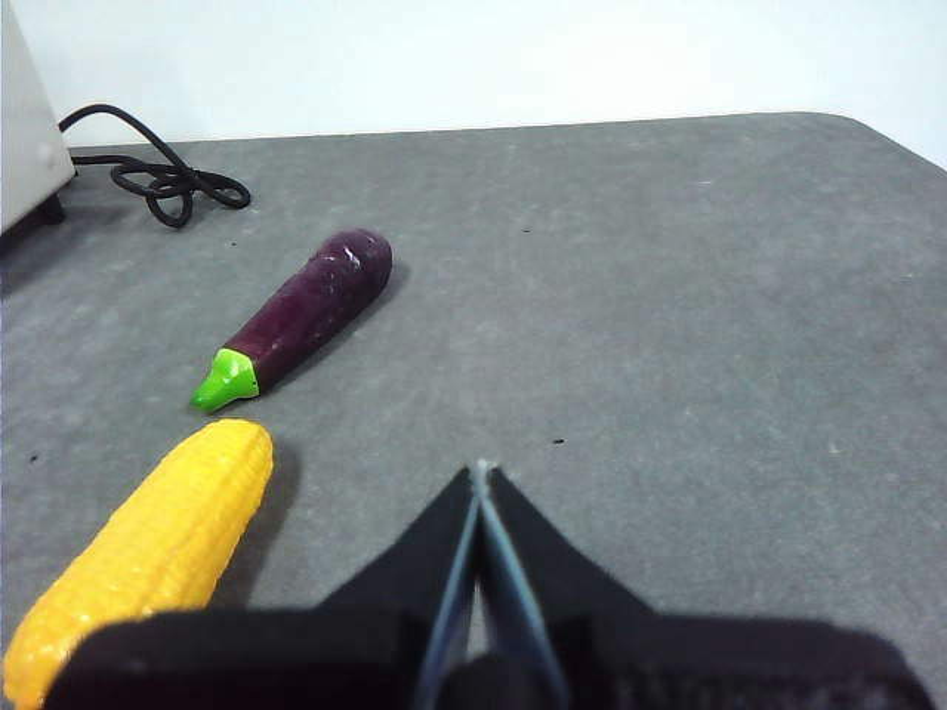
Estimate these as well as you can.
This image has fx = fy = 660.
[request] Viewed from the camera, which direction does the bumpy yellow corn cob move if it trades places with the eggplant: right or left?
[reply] right
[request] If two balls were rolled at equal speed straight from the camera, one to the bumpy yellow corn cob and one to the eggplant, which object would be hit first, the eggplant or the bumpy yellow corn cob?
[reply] the bumpy yellow corn cob
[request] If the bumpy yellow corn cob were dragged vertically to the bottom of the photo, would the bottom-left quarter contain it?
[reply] yes
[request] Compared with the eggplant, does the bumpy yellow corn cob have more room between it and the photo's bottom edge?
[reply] no
